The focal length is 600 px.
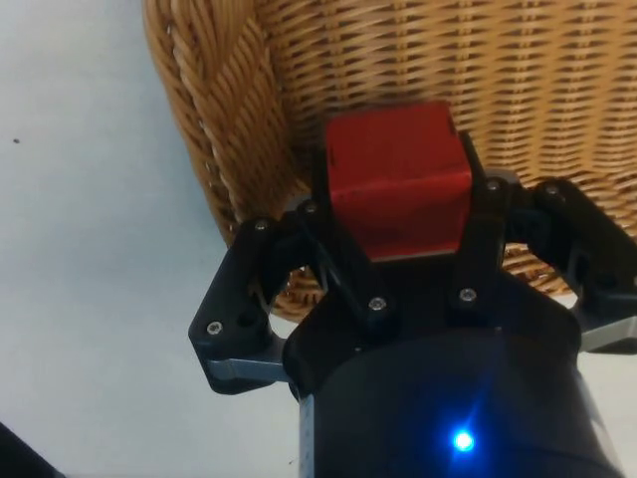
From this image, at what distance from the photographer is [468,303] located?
130 mm

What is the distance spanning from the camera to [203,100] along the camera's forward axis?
202 mm

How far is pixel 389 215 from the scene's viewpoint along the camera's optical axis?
18.6 centimetres

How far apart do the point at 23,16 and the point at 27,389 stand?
0.318 m

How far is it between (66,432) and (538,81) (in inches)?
18.53

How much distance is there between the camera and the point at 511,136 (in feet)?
0.931

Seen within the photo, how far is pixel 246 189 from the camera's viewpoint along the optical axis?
0.803 feet

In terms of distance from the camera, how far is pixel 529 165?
11.88 inches

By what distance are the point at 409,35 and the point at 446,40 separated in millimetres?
15

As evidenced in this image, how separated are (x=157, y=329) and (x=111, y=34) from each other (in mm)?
217

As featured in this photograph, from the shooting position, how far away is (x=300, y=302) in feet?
0.959

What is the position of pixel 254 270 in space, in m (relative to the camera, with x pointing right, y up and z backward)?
(-0.019, -0.006, -0.171)

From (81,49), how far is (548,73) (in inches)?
7.86

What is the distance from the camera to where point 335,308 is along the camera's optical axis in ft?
0.479

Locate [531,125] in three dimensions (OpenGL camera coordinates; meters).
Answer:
(0.097, 0.057, -0.281)

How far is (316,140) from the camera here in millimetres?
281

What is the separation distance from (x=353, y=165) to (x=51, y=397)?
39.4cm

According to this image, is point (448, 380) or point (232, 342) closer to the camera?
point (448, 380)

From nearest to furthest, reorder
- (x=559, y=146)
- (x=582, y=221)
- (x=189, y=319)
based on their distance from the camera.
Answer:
(x=582, y=221)
(x=559, y=146)
(x=189, y=319)

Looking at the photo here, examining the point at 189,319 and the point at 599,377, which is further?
the point at 599,377

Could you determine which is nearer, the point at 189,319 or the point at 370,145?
the point at 370,145

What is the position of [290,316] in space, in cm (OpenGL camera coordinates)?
(-1.5, -3.2, -29.4)

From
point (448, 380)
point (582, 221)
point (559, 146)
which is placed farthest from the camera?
point (559, 146)
